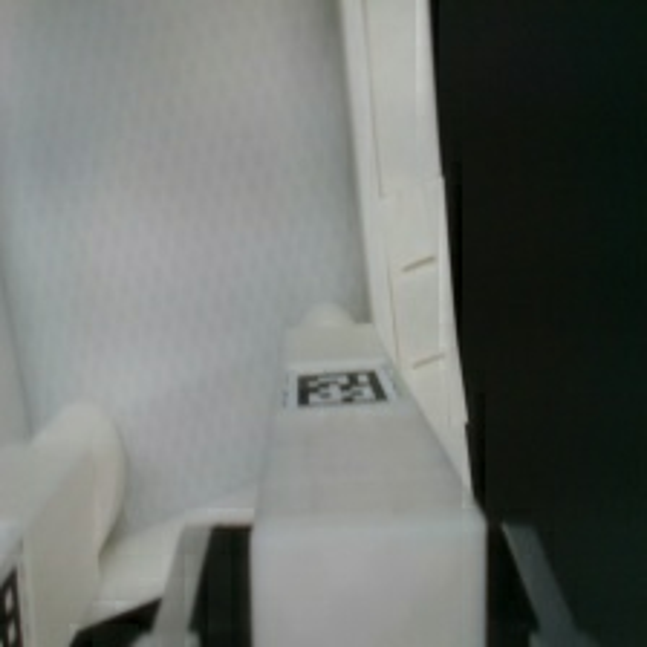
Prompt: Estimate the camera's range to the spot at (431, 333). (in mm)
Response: about 163 mm

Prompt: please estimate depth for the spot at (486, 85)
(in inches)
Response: about 7.1 in

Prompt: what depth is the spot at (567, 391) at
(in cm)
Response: about 19.5 cm

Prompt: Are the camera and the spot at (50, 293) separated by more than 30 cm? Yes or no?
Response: no

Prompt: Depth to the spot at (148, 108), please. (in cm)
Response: about 17.6 cm

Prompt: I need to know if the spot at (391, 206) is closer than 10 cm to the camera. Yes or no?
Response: no

